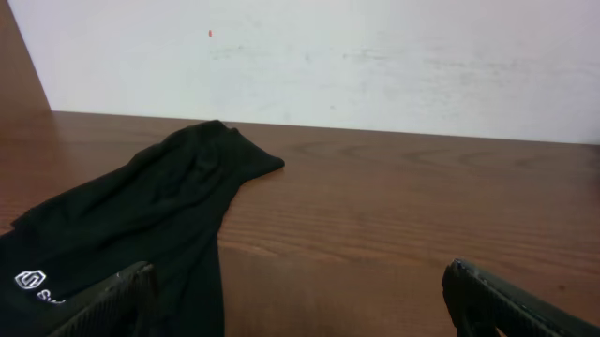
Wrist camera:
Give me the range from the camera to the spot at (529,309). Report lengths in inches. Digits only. 2.5
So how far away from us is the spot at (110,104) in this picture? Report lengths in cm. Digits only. 61.6
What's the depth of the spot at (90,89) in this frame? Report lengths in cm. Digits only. 60.2
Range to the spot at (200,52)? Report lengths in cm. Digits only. 55.9
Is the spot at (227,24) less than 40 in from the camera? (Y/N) Y
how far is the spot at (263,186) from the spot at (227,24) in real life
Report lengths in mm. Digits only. 308
